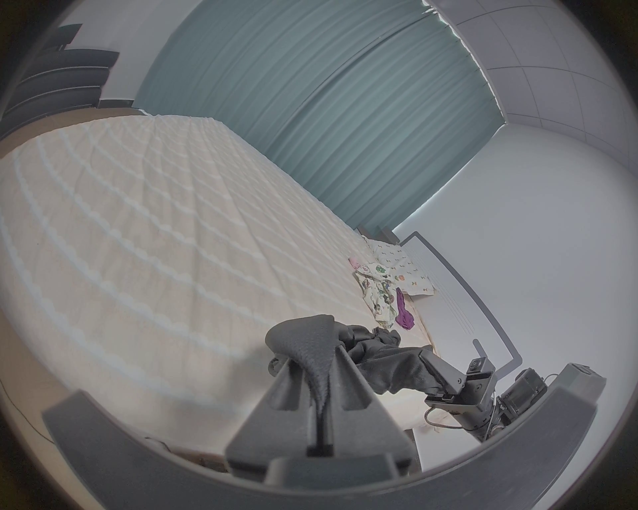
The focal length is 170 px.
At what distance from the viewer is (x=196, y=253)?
0.274 meters

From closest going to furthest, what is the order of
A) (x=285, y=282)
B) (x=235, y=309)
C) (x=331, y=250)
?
(x=235, y=309) < (x=285, y=282) < (x=331, y=250)

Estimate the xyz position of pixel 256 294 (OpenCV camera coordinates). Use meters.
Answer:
(-0.121, 0.077, 0.320)

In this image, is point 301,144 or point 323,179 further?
point 323,179

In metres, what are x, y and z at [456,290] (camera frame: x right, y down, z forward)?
(1.019, 0.261, 1.049)

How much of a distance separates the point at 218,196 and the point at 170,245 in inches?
9.26

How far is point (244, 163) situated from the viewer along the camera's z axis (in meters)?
0.755

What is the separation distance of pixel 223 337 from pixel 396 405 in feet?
1.620

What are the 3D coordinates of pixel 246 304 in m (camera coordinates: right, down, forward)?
(-0.128, 0.089, 0.289)

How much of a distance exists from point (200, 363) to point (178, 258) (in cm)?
17.1

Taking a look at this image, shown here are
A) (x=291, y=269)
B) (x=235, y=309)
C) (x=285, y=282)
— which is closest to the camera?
(x=235, y=309)

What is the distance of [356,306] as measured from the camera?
0.598m

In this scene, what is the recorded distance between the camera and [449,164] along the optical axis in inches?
60.74

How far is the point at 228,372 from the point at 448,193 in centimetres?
224.2

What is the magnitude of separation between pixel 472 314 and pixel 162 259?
4.858ft

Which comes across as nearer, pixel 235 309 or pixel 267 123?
pixel 235 309

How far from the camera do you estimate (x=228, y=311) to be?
254mm

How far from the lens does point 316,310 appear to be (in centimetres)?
42.4

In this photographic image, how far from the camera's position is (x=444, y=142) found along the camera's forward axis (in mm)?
1397

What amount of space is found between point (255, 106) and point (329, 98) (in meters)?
0.651

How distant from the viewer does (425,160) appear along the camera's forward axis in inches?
60.22

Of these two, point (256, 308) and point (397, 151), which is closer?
point (256, 308)

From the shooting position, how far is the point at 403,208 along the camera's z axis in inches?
73.62
